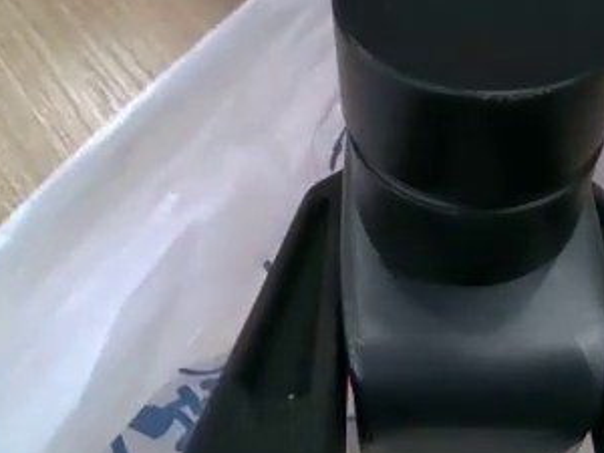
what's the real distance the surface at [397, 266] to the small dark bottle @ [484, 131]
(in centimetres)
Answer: Roughly 2.9 cm in a straight line.
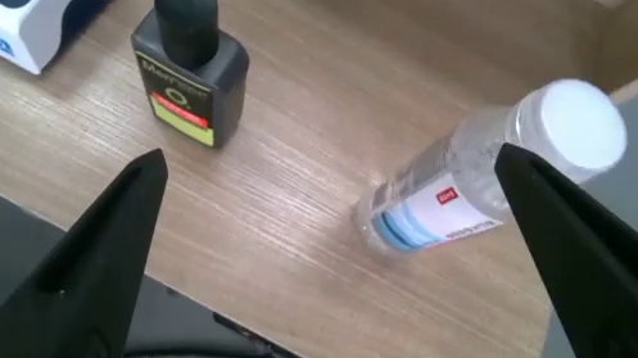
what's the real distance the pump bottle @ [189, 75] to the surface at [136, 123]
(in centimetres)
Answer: Roughly 10.8 cm in a straight line.
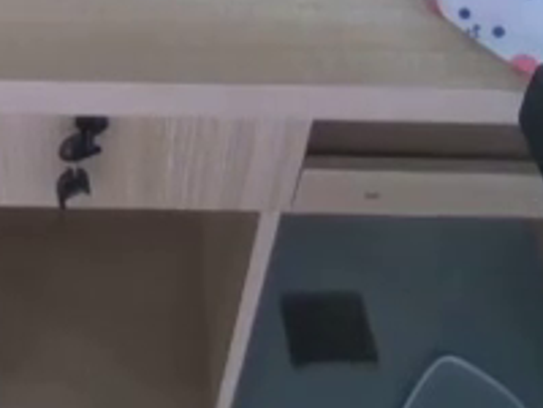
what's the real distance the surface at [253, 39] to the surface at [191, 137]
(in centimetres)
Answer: Roughly 7.0 cm in a straight line.
